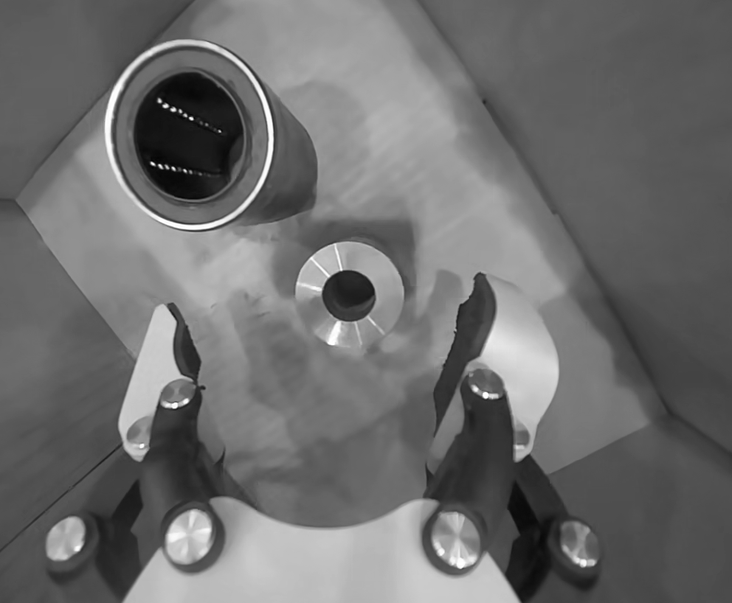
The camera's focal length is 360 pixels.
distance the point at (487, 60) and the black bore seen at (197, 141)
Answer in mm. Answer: 111 mm
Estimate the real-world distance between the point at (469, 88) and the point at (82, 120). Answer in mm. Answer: 184 mm
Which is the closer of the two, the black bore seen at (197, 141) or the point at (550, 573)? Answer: the point at (550, 573)
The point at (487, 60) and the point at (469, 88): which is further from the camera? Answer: the point at (469, 88)
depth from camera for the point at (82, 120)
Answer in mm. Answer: 156 mm
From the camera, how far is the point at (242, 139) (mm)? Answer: 157 mm
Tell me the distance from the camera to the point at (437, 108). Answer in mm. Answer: 149 mm
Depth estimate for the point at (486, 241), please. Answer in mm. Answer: 160 mm
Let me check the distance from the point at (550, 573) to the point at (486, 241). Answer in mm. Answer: 124 mm
